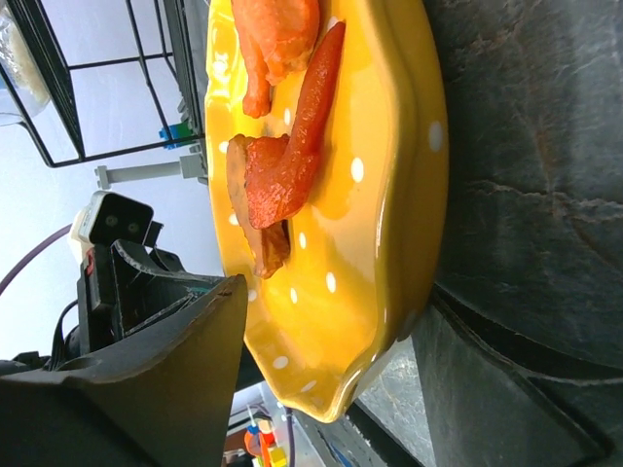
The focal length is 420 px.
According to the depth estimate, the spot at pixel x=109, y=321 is 10.6 in from the camera.
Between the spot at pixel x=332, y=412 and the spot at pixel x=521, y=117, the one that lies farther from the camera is the spot at pixel x=332, y=412.
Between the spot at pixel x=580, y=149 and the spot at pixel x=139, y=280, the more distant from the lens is the spot at pixel x=139, y=280.
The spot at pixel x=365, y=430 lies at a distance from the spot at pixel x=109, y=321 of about 7.2 in.
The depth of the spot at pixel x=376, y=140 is 4.4 in.
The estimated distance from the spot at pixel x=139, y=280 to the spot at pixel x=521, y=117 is 9.8 in.
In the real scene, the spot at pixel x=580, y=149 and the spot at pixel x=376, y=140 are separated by 1.9 in, point to point.
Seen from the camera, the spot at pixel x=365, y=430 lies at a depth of 11.1 in.
